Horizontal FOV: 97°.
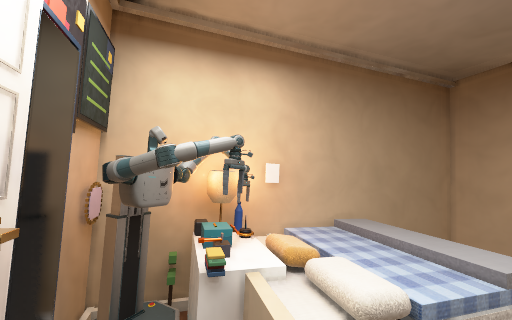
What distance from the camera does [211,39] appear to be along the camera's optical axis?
2250 mm

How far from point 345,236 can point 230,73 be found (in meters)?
1.926

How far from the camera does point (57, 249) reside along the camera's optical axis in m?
1.173

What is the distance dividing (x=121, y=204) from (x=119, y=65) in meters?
1.306

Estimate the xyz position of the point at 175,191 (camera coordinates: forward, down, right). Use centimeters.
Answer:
(208.0, 29.0, -74.0)

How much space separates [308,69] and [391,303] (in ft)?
7.570

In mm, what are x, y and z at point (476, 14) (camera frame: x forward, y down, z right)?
(1958, -1260, 1909)

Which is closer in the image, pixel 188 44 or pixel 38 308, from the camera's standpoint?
pixel 38 308

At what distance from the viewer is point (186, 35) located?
2.177 metres

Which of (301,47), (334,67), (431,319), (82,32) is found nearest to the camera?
(431,319)

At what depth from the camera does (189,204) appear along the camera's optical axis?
83.14 inches

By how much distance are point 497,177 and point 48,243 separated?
4.251 metres

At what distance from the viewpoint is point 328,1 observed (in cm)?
189.2

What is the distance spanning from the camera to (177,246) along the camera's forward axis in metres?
2.062

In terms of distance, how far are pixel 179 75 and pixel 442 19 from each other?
8.039 feet

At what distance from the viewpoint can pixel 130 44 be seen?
202.2cm

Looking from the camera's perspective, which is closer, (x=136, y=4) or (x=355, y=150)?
(x=136, y=4)

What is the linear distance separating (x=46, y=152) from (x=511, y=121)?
4280 mm

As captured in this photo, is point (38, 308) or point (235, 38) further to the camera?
point (235, 38)

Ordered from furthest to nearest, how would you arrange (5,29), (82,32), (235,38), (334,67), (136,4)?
(334,67)
(235,38)
(136,4)
(82,32)
(5,29)

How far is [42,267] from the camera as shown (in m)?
1.053

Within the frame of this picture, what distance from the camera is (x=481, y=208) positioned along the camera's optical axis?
2858 mm

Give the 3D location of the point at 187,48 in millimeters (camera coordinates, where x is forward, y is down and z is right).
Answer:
(2174, -1072, -658)
